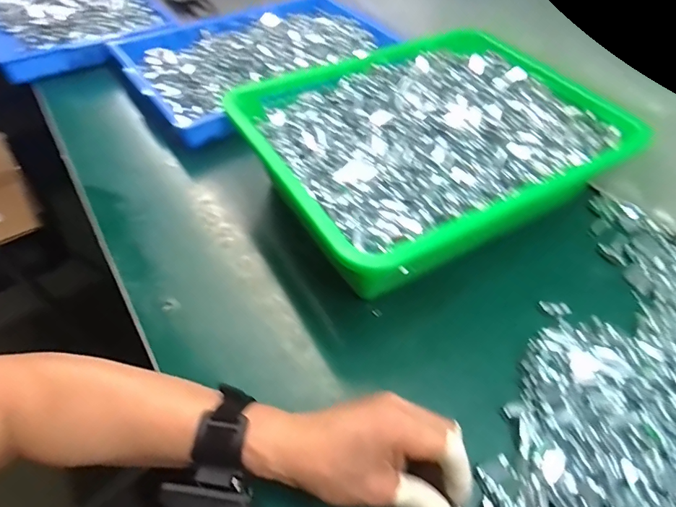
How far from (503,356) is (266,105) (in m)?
0.379

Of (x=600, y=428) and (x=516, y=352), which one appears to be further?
(x=516, y=352)

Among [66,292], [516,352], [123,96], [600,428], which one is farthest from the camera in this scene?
[66,292]

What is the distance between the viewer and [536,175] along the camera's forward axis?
1.483 feet

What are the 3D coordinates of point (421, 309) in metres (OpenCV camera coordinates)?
(0.087, 0.058, 0.463)

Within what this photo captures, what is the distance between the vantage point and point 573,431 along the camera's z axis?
1.197 ft

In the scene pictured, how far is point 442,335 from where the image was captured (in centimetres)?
44.6

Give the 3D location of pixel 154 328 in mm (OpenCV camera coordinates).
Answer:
(-177, 72, 430)

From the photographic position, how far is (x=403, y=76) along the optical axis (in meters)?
0.547

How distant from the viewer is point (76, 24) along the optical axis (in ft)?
2.651

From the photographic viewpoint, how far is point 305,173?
1.542ft

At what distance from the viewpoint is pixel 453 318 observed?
1.500 ft

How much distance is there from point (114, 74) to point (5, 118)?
44.86 inches

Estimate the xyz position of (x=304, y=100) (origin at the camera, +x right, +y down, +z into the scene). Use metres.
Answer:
(-0.040, -0.184, 0.534)

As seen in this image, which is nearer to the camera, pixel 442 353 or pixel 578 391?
pixel 578 391

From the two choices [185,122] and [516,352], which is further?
[185,122]

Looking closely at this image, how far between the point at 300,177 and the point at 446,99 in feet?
0.650

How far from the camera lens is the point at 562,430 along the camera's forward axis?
0.363m

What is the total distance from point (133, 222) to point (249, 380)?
0.250m

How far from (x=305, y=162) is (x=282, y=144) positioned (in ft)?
0.117

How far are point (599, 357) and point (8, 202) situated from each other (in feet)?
3.523

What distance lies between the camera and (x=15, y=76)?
0.691 m

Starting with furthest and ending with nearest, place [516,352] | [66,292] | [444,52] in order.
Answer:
[66,292] → [444,52] → [516,352]
